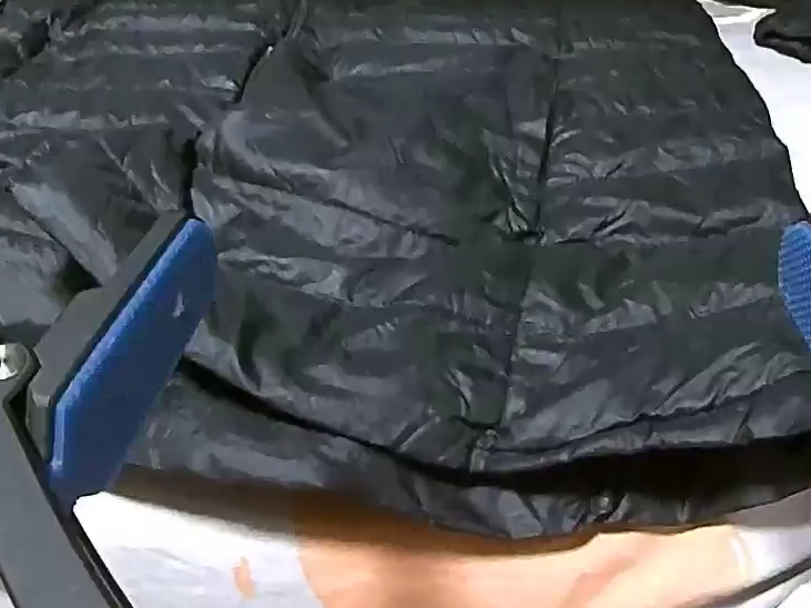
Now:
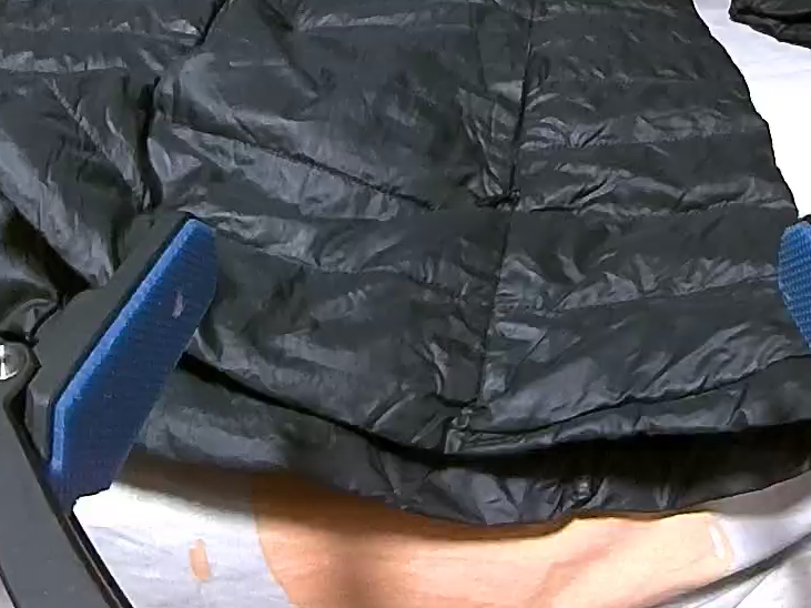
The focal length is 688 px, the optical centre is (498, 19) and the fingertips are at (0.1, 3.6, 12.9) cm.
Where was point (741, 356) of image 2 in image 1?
[750, 373]
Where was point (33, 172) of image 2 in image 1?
[85, 219]
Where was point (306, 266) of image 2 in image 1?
[339, 303]
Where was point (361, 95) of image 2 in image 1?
[390, 142]
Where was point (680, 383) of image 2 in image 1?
[691, 400]
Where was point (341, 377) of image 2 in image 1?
[371, 402]
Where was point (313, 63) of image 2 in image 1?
[345, 113]
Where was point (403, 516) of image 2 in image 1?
[433, 532]
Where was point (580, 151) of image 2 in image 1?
[602, 184]
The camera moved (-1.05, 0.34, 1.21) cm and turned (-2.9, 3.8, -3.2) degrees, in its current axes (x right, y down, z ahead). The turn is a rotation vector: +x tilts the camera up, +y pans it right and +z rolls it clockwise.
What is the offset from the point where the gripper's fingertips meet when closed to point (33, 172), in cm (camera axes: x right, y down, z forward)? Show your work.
Match in image 1: (85, 219)
Lens distortion: too large to triangulate
Depth ~ 15.0 cm
Right of the camera ~ -12.5 cm
Down from the camera ~ 4.1 cm
Offset = (right, down, depth) - fingertips = (-12.5, 4.1, 15.0) - (0.1, 3.6, 12.9) = (-12.6, 0.5, 2.1) cm
Between the fingers? no
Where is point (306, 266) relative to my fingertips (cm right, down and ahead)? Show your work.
Match in image 1: (339, 303)
Lens distortion: significant, but it mostly cancels in the depth
Without the rotation = (339, 303) rotated by (2.9, -3.8, 3.2) degrees = (279, 257)
Parallax in x = 279 - 306 = -27 px
Pixels from centre = 279 - 498 = -219 px
Depth = (focal length * move right - pixels from centre * move ahead) / parallax = (688 * (-1.05) - (-219) * 1.21) / (-27) = (-722.4 - (-264.99)) / (-27) = -457.41 / (-27) = 16.9 cm
Right of the camera ~ -5.1 cm
Down from the camera ~ 6.6 cm
Offset = (right, down, depth) - fingertips = (-5.1, 6.6, 16.9) - (0.1, 3.6, 12.9) = (-5.2, 3.0, 4.0) cm
Between the fingers? no
